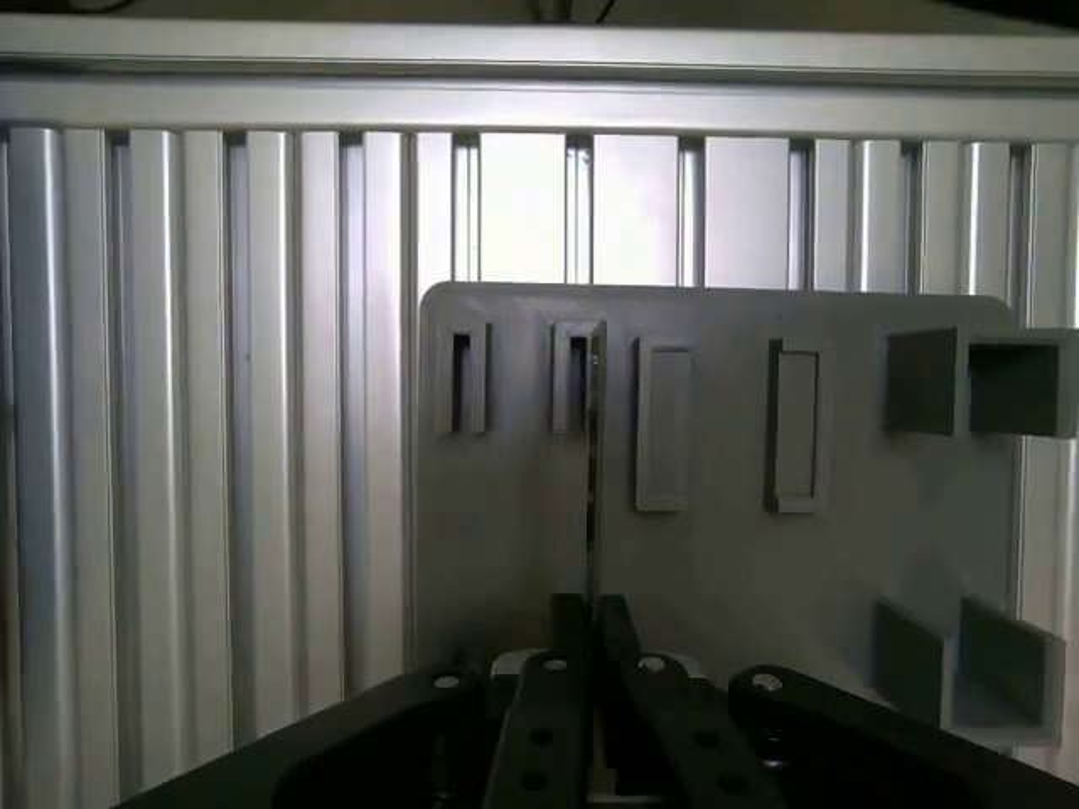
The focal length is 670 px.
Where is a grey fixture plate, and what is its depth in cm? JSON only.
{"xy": [739, 573], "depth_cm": 23.0}
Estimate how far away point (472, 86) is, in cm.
23.4
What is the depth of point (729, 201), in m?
0.234
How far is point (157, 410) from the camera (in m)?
0.230
